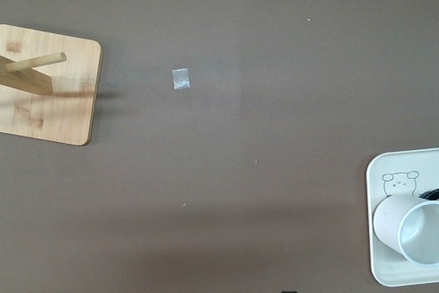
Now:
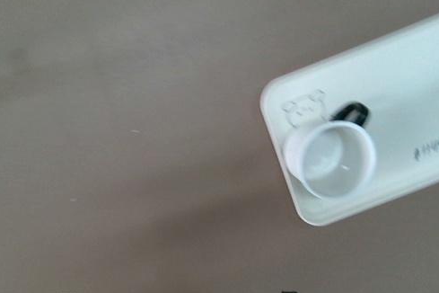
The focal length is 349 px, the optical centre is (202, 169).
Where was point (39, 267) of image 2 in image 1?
[134, 256]
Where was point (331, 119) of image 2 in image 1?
[419, 197]
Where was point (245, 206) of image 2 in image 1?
[328, 251]
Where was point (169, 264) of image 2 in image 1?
[247, 285]
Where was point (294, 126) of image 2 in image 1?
[386, 194]
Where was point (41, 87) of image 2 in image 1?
[191, 104]
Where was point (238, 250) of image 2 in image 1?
[310, 289]
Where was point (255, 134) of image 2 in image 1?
[354, 192]
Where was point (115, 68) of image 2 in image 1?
[256, 106]
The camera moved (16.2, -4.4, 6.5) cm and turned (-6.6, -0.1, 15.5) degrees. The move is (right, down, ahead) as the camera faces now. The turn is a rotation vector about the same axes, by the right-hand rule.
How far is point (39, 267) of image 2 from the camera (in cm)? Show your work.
Match in image 1: (134, 256)
Lens distortion: small
With the camera's turn undone = (134, 256) rotated by (6.6, 0.1, -15.5) degrees = (156, 229)
Shift in x = 156 - 39 = 117 px
Pixels from centre = 156 - 202 = -46 px
Depth = (focal length * move right - pixels from centre * move ahead) / shift = (349 * 16.2 - (-46) * 6.5) / 117 = (5653.8 - (-299)) / 117 = 5952.8 / 117 = 50.9 cm
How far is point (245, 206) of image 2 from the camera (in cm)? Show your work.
Match in image 1: (328, 251)
Lens distortion: small
With the camera's turn undone = (328, 251) rotated by (6.6, 0.1, -15.5) degrees = (339, 174)
Shift in x = 339 - 245 = 94 px
Pixels from centre = 339 - 202 = 137 px
Depth = (focal length * move right - pixels from centre * move ahead) / shift = (349 * 16.2 - 137 * 6.5) / 94 = (5653.8 - 890.5) / 94 = 4763.3 / 94 = 50.7 cm
